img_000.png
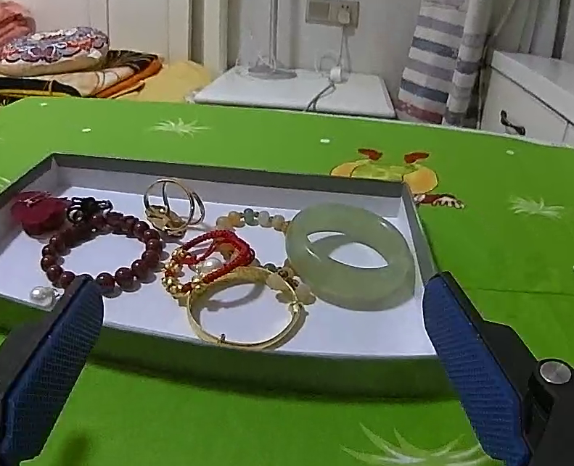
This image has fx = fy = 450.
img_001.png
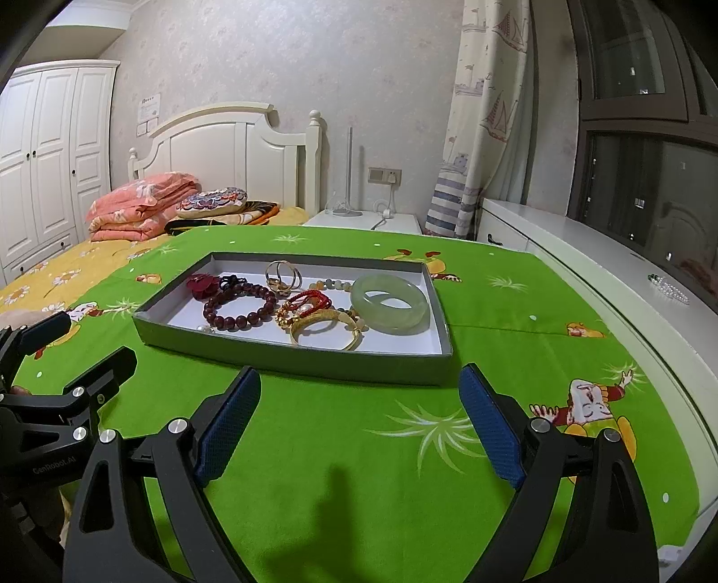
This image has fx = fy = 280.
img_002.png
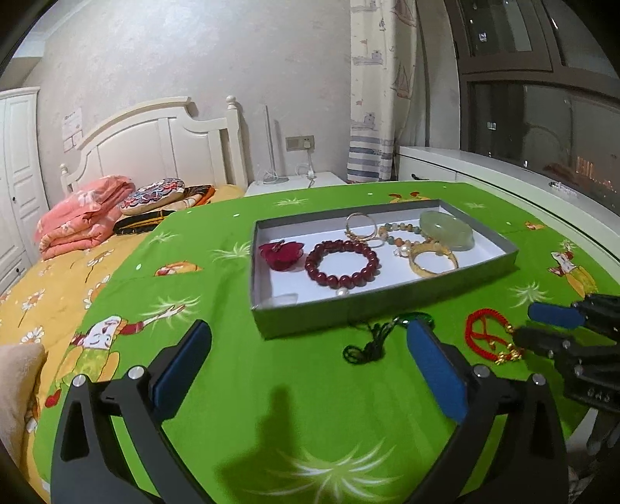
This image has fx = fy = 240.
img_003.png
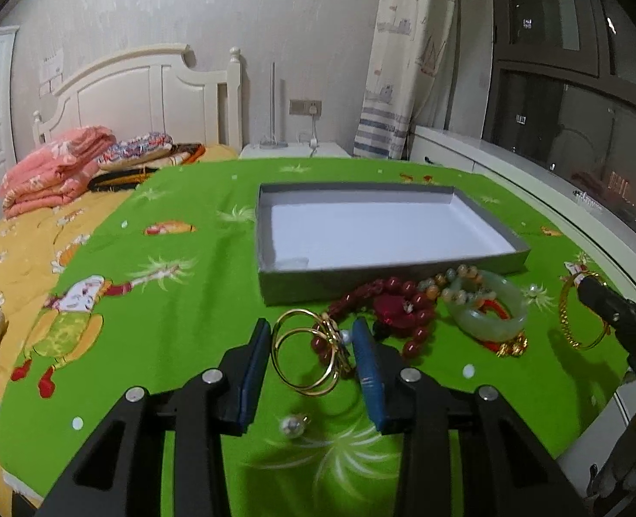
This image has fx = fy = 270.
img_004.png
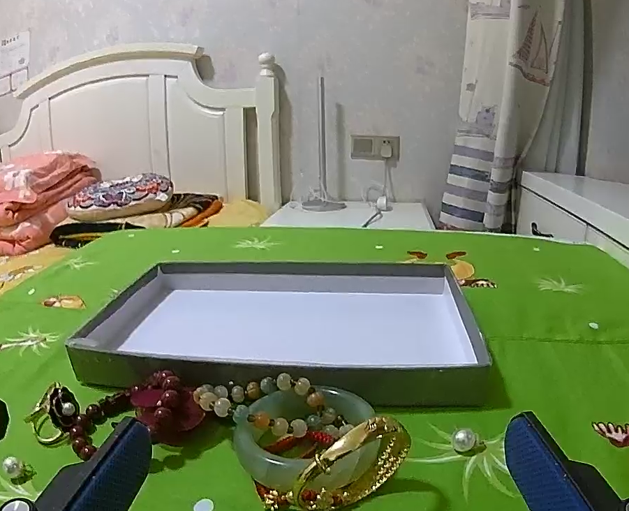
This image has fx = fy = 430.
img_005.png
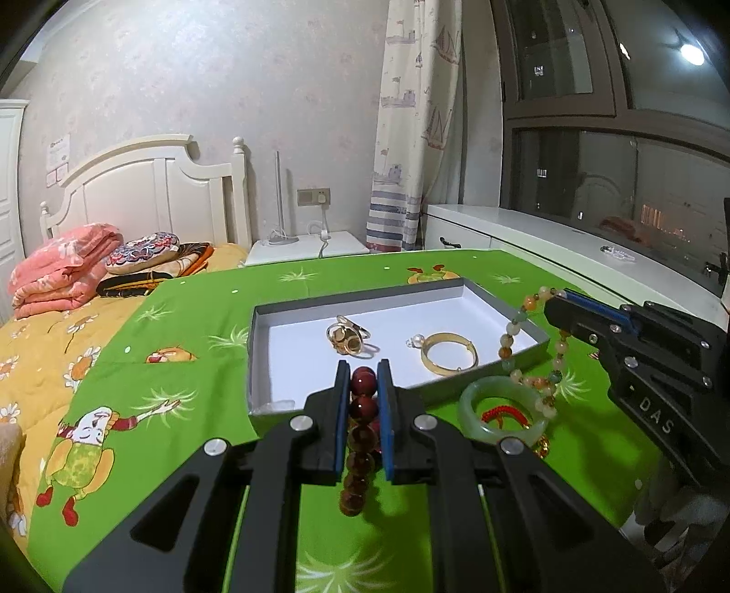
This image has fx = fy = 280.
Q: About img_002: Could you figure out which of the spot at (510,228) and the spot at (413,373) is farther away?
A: The spot at (510,228).
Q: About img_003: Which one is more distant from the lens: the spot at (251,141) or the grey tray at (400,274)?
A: The spot at (251,141).
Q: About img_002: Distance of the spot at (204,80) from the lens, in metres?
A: Approx. 1.05 metres.
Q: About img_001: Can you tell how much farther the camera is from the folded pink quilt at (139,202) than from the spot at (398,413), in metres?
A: Approx. 0.85 metres.
